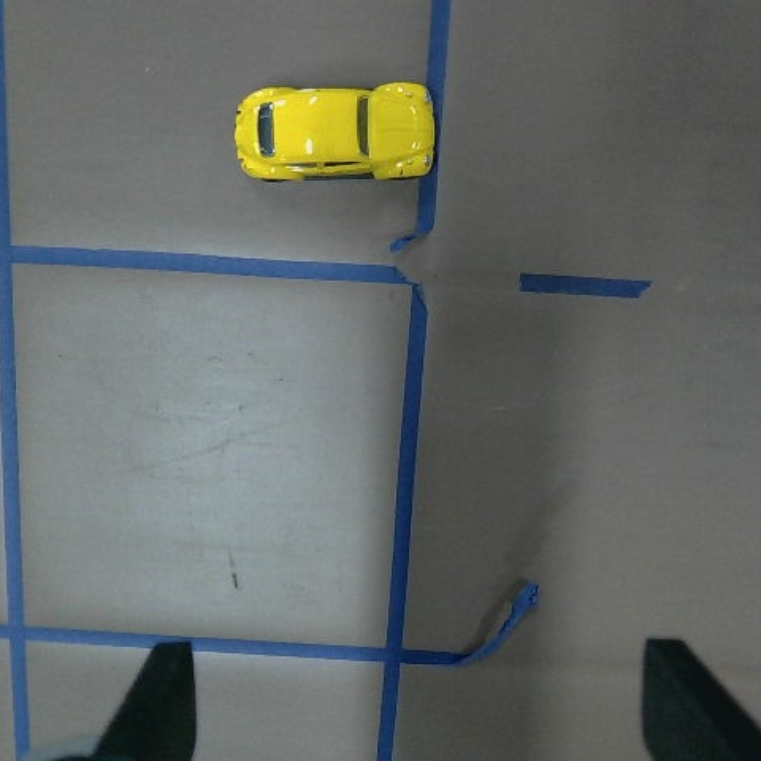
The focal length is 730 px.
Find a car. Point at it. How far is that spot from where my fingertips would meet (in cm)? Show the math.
Where the fingertips would meet: pixel (422, 647), depth ≈ 16.0 cm
Car: pixel (321, 133), depth ≈ 37.4 cm
Forward = object depth − fingertip depth = 37.4 − 16.0 = 21.4 cm
Right of the fingertips ≈ -3.6 cm
Down from the fingertips ≈ -18.4 cm
Total distance = √(forward² + right² + down²) = √(21.4² + (-3.6)² + (-18.4)²) = 28.5 cm
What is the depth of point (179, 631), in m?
0.469
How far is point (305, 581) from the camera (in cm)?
46.0
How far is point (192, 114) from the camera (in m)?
0.407
